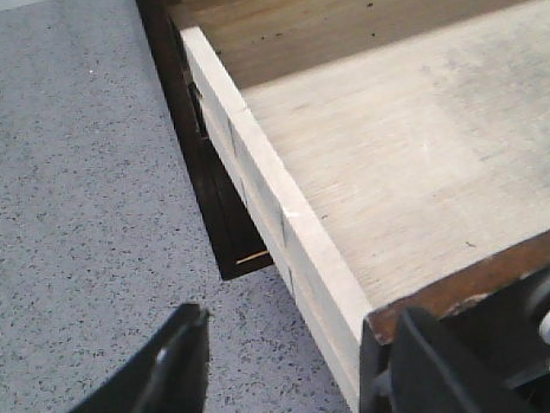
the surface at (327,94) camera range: 12.1 inches.
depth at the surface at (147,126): 20.4 inches.
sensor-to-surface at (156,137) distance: 19.9 inches.
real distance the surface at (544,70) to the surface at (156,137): 12.5 inches.
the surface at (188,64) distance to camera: 10.8 inches.
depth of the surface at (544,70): 11.9 inches.
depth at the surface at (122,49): 24.4 inches.
